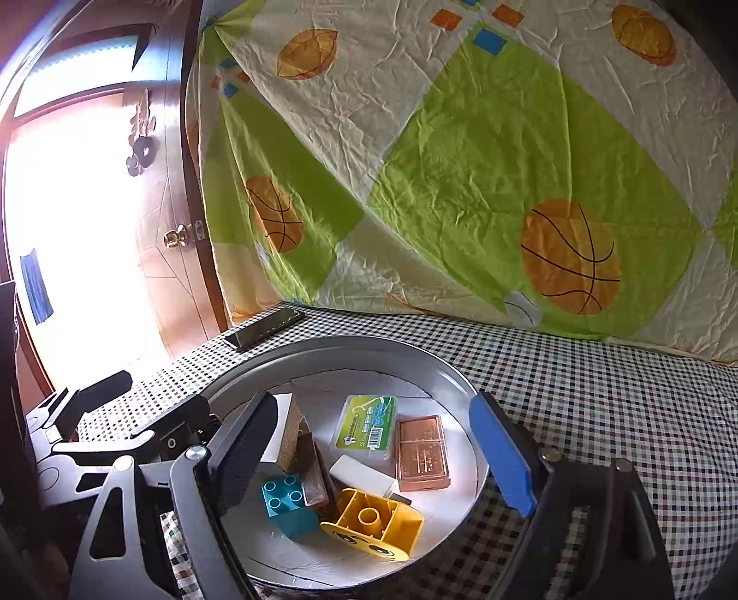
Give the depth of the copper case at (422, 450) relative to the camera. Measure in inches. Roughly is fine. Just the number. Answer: 8
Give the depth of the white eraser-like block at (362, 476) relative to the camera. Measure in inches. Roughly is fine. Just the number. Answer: 7
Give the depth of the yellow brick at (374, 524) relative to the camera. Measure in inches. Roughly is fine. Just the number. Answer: 5
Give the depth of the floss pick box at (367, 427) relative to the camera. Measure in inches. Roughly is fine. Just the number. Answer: 9
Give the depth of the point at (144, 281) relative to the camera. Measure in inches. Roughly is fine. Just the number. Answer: 38
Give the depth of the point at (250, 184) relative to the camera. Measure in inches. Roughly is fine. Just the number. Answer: 19
